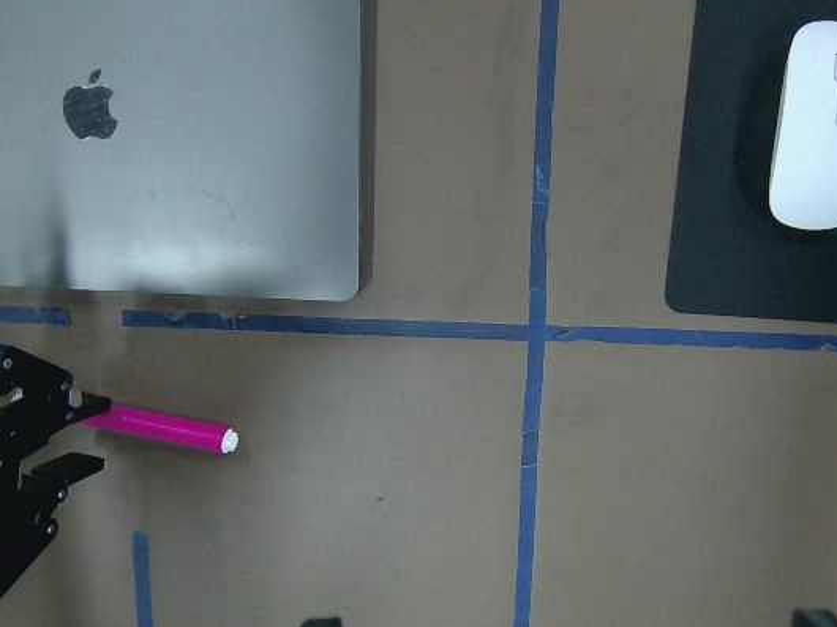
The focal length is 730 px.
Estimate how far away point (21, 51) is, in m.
0.407
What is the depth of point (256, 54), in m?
0.409
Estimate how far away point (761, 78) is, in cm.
41.7
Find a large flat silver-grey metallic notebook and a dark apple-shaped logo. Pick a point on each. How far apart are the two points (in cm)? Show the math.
Large flat silver-grey metallic notebook: at (204, 163), depth ≈ 42.0 cm
Dark apple-shaped logo: at (92, 109), depth ≈ 41.3 cm
Offset across the image ≈ 6.8 cm
Depth offset = 42.0 − 41.3 = 0.7 cm
Straight-line distance = √(offset across the image² + depth offset²) = √(6.8² + 0.7²) = 6.8 cm
